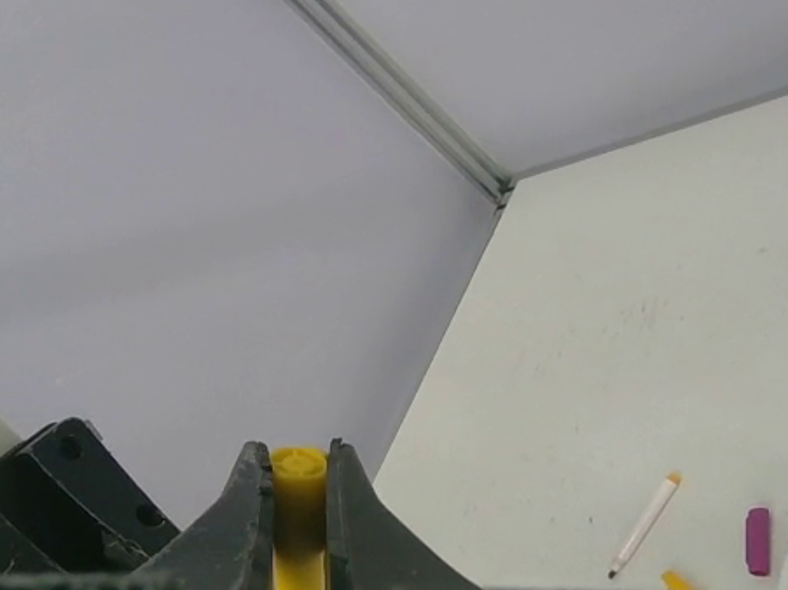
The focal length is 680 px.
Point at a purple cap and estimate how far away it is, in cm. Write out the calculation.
Position in the image: (759, 526)
Edge pixels: (758, 508), (758, 575)
Span in the image = 575 - 508 = 67 px
Real span ≈ 4.2 cm
Depth = focal length × real span / span in the image = 680 × 4.2 / 67 = 42.6 cm
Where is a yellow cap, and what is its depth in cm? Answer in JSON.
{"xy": [297, 465], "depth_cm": 12.7}
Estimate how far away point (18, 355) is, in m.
0.67
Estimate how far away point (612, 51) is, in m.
0.66
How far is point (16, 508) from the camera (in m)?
0.20
